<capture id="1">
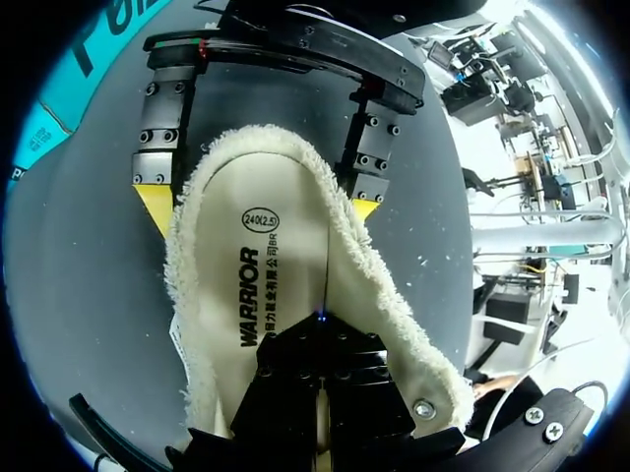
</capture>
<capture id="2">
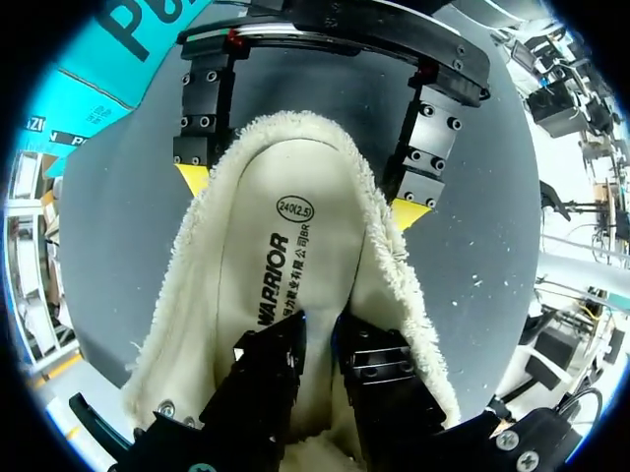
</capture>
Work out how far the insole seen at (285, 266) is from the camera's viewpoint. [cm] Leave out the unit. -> 9.9
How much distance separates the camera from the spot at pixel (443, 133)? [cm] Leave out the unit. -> 6.5
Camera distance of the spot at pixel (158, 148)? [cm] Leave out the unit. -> 11.0
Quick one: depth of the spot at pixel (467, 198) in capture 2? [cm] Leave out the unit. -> 11.8
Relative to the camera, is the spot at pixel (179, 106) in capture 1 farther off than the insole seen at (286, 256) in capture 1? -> Nope
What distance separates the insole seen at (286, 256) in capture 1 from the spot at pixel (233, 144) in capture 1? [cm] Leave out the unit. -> 5.5
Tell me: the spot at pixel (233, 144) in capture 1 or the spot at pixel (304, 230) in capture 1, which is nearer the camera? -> spot at pixel (233, 144) in capture 1
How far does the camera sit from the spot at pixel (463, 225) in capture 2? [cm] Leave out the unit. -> 11.9
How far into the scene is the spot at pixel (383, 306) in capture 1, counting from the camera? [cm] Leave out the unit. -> 8.2
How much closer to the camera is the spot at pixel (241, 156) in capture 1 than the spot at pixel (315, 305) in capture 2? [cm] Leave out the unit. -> 2.2
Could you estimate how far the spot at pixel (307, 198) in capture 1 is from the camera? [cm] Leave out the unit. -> 9.3
